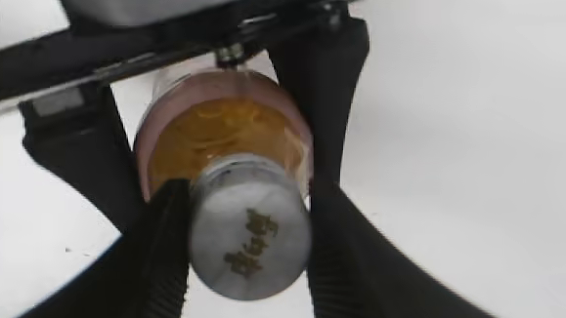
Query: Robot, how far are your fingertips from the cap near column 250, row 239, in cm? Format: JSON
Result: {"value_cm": 1.9}
